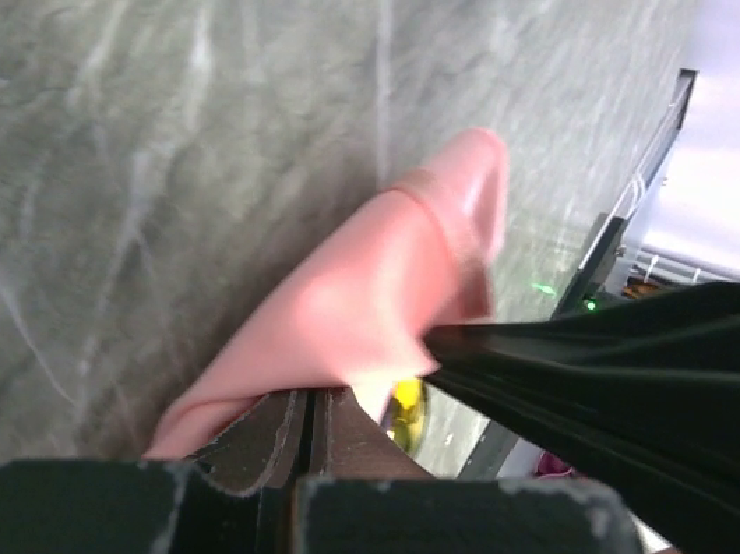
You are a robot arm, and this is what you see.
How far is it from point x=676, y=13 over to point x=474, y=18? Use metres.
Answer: 0.334 m
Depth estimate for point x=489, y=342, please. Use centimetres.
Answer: 12.8 cm
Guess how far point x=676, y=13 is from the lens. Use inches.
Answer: 16.7 in
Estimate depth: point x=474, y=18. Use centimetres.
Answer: 17.8 cm
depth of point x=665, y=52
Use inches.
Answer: 17.4 in
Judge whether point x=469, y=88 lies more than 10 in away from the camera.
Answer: no
